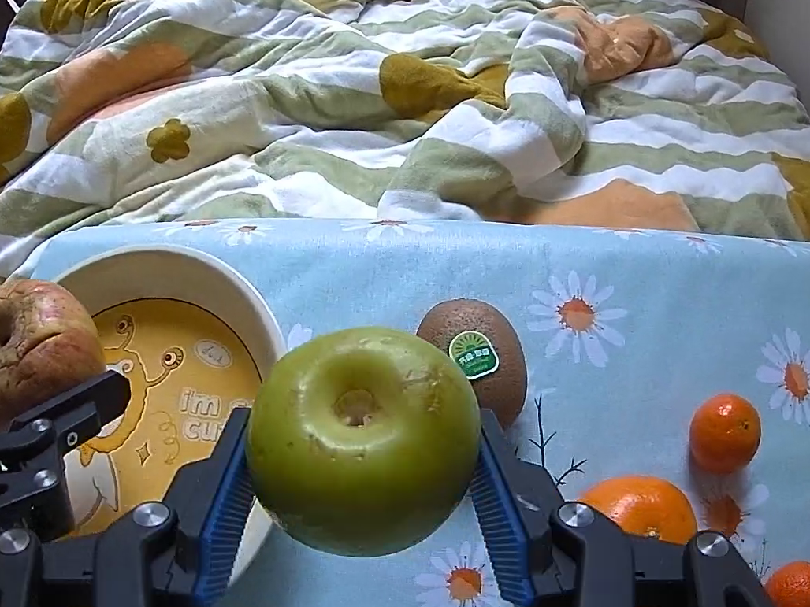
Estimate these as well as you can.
In an unmirrored copy of the camera image, which side of the green apple seen at [364, 424] would the wrinkled reddish apple seen at [27, 343] appear on: right or left?
left
Switching sharp focus from the green apple seen at [364, 424] to the wrinkled reddish apple seen at [27, 343], should the focus distance move nearer or farther?
farther
Judging sizes from this photo as if everything were the same distance away, would you underestimate or overestimate the size of the wrinkled reddish apple seen at [27, 343] relative to the green apple seen at [364, 424]?
underestimate
Which side of the green apple seen at [364, 424], left or right as the camera sees it, would you poke so that it slides farther from the wrinkled reddish apple seen at [27, 343]?
left
